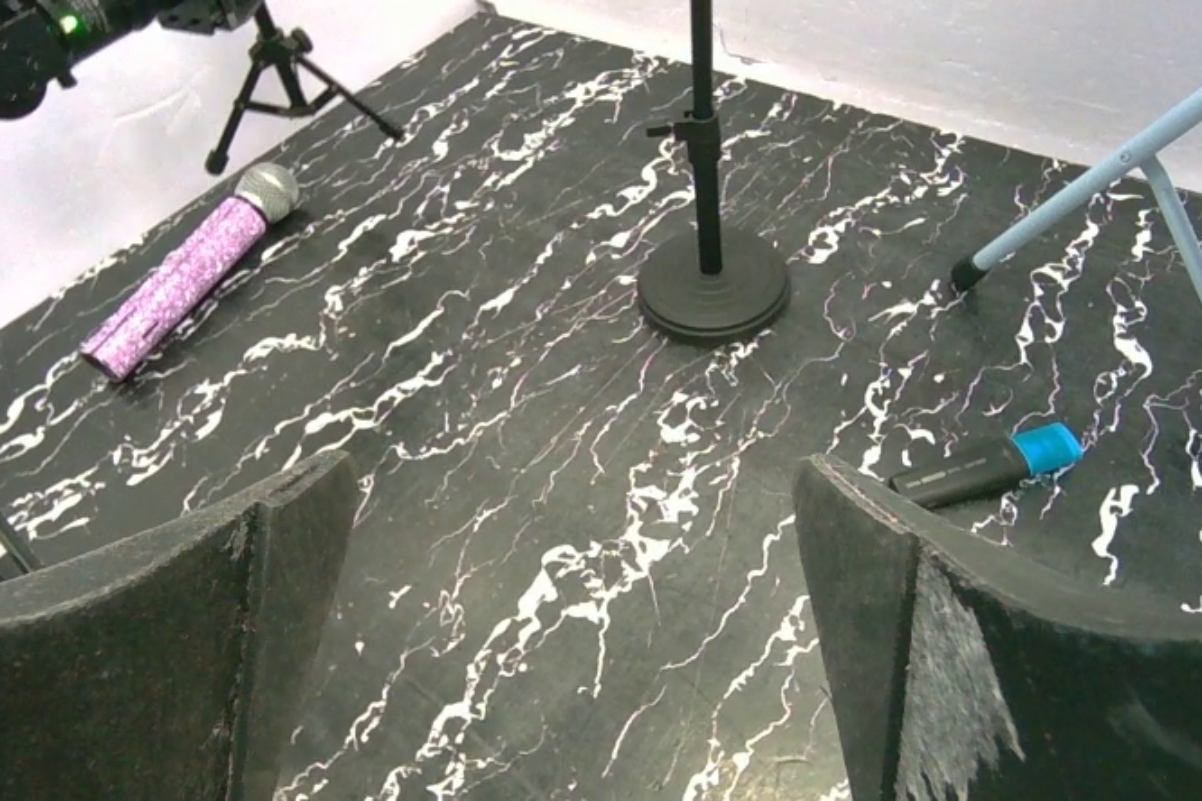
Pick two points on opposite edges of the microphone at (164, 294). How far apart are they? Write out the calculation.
Real size ≈ 23.0 cm
Edges: (94, 365), (288, 171)
Size in pixels = √((288 - 94)² + (365 - 171)²) = 274 px
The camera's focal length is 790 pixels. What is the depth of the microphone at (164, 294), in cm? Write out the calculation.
Depth = focal length × real size / size in pixels = 790 × 23.0 / 274 = 66.3 cm
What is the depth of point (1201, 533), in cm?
41.2
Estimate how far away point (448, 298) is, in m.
0.623
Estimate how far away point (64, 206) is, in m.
0.701
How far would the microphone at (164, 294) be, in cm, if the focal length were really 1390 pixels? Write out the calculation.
Depth = focal length × real size / size in pixels = 1390 × 23.0 / 274 = 116.7 cm
